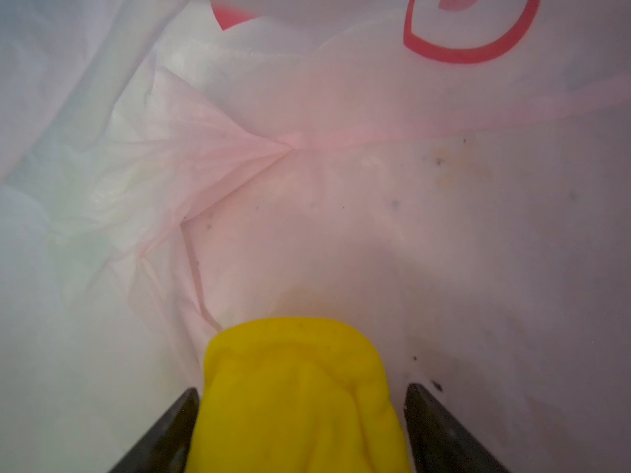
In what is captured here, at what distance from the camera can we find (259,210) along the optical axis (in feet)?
0.47

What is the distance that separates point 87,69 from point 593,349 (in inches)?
14.23

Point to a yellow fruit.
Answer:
(295, 369)

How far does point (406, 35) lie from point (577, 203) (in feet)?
0.34

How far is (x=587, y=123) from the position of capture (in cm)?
10.9

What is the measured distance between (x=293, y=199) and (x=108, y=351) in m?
0.14

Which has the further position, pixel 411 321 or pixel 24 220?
pixel 24 220

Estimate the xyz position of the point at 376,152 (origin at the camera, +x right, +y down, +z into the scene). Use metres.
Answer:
(0.029, -0.037, 0.130)

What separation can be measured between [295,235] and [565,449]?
121 mm

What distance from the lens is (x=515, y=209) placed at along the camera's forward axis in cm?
10.9

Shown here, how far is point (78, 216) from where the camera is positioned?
0.19 metres

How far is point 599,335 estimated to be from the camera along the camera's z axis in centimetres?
9.4

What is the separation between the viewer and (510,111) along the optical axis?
11.8 centimetres

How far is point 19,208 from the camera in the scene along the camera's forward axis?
21.4 centimetres

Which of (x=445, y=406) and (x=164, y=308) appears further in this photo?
(x=164, y=308)

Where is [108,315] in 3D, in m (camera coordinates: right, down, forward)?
(-0.132, 0.047, 0.159)

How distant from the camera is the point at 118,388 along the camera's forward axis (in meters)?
0.15

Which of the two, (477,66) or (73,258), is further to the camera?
(73,258)
